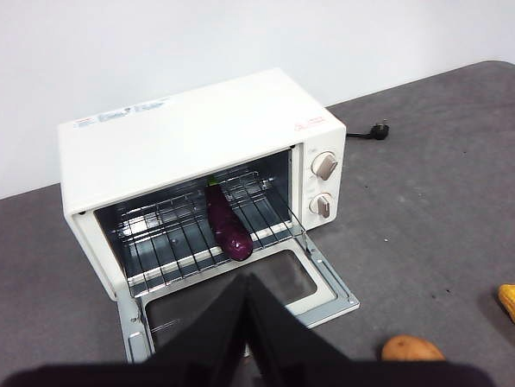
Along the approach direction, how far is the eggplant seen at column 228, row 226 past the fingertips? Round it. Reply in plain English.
0.37 meters ahead.

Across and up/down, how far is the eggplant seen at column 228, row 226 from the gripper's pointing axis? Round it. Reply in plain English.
Move the gripper 0.02 meters to the left and 0.13 meters down.

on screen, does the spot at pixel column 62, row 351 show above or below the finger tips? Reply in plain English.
The spot at pixel column 62, row 351 appears below the finger tips in the 2D image.

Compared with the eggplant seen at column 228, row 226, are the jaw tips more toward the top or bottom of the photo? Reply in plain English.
The jaw tips are closer to the bottom edge than the eggplant seen at column 228, row 226.

